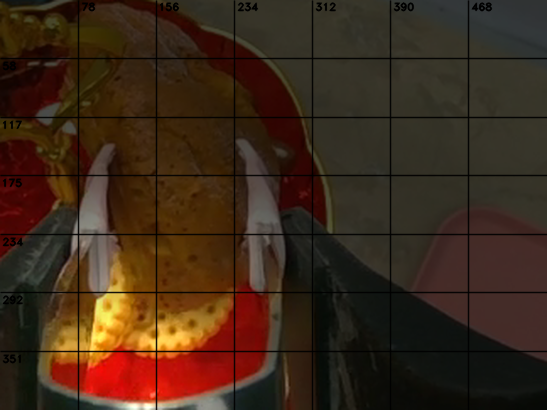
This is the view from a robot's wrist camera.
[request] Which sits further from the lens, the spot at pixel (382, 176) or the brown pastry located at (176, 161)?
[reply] The spot at pixel (382, 176)
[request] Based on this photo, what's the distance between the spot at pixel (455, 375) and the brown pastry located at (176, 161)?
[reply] 11 cm
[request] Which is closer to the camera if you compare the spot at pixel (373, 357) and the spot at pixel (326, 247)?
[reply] The spot at pixel (373, 357)
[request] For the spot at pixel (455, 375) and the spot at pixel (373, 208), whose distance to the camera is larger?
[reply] The spot at pixel (373, 208)
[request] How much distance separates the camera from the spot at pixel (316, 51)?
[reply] 55 cm
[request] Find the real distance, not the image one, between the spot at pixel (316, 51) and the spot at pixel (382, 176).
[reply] 11 cm
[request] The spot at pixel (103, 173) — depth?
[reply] 16 cm
